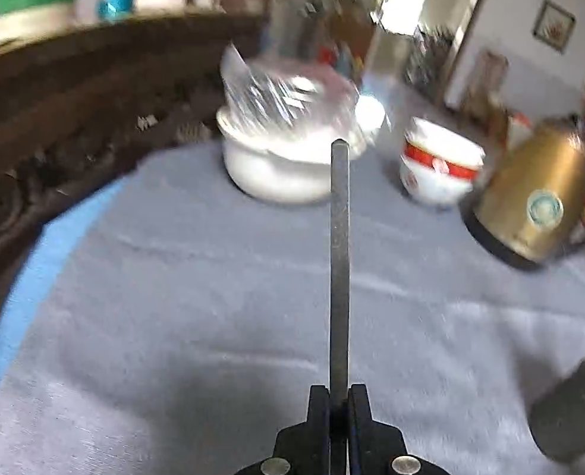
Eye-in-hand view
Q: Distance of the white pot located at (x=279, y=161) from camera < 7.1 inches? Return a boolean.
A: false
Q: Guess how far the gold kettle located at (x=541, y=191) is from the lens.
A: 14.1 inches
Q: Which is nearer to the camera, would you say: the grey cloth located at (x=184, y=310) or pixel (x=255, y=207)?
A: the grey cloth located at (x=184, y=310)
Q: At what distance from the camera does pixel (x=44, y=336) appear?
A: 8.3 inches
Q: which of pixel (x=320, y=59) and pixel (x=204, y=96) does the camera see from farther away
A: pixel (x=320, y=59)
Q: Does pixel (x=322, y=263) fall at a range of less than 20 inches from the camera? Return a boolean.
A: true
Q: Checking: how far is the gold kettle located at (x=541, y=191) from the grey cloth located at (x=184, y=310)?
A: 15.7 inches
